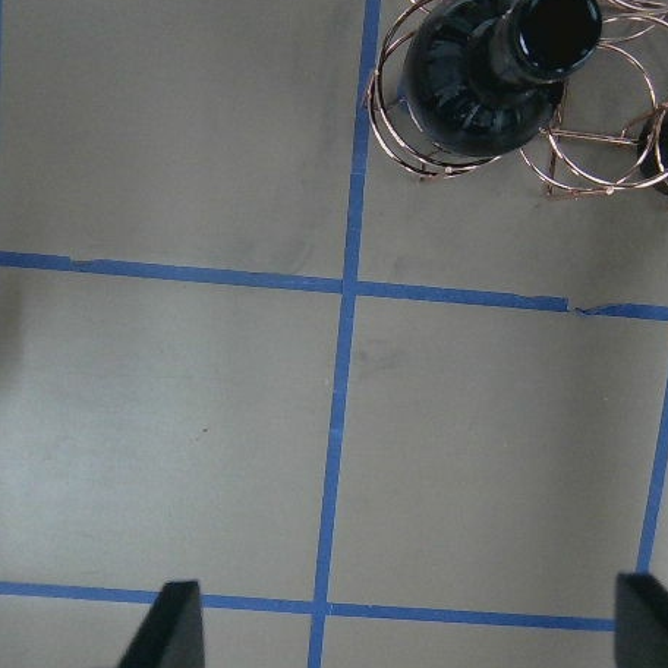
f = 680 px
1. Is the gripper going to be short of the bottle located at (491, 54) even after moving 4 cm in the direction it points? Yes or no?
Yes.
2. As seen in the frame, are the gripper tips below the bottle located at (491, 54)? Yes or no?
Yes.
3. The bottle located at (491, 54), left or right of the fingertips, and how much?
Right 3.6 cm.
